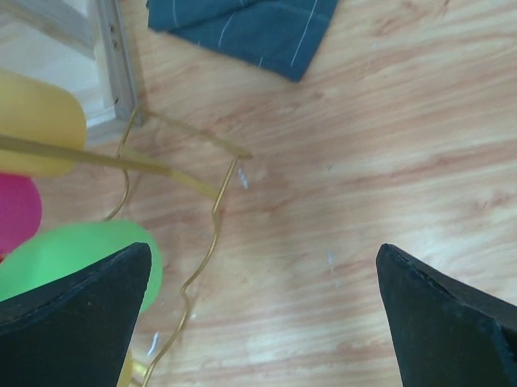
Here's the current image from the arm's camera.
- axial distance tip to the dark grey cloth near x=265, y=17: 378mm
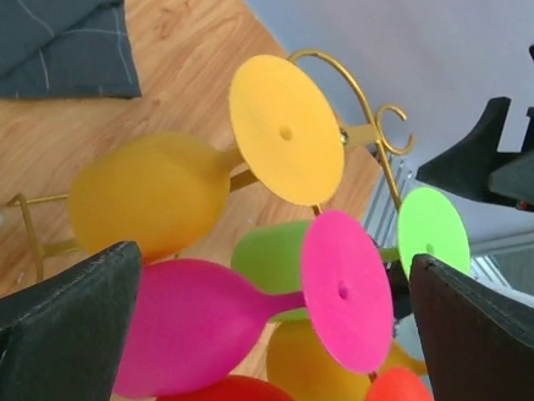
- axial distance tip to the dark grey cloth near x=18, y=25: 341mm
